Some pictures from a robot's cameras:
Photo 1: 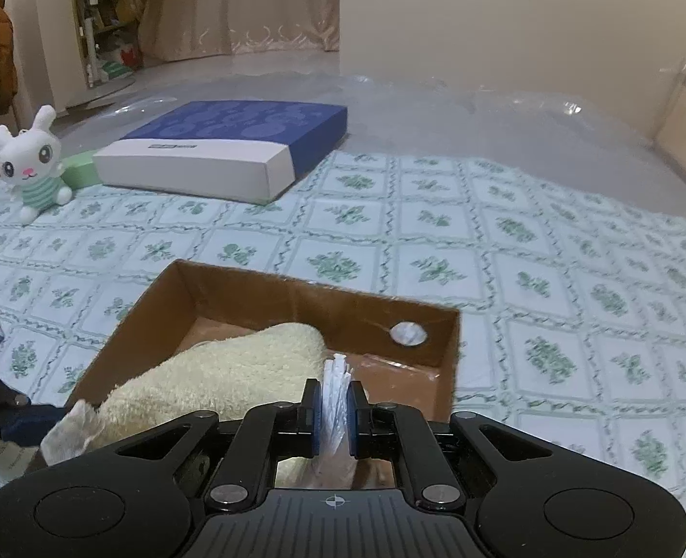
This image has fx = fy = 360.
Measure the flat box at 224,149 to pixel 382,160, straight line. ~23.2 centimetres.
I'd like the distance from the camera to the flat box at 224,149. ~42.8 centimetres.
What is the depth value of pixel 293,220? ~40.2 centimetres.
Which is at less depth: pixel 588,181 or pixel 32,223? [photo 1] Pixel 32,223.
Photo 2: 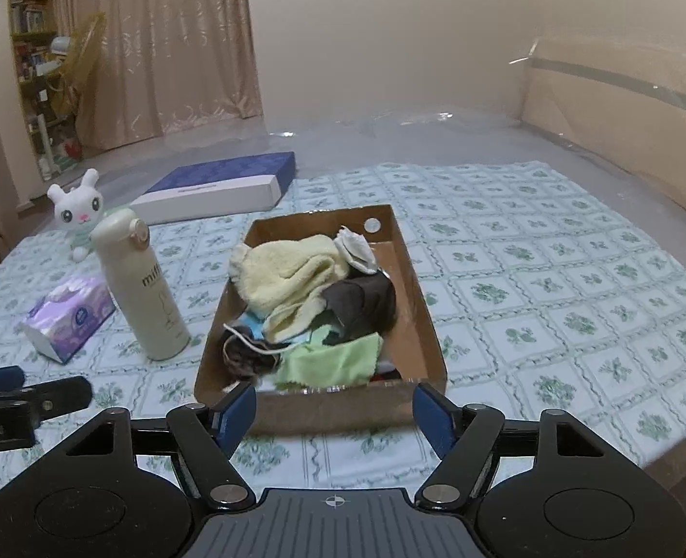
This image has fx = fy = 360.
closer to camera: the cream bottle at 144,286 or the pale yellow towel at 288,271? The cream bottle.
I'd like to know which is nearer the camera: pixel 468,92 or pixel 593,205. Pixel 593,205.
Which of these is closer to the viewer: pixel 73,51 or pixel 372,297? Pixel 372,297.
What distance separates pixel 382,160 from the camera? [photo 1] ~52.5 centimetres.
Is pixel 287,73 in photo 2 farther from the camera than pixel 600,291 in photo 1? Yes.
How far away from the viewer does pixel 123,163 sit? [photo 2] ~150.3 centimetres.
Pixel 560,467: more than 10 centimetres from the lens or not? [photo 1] No.
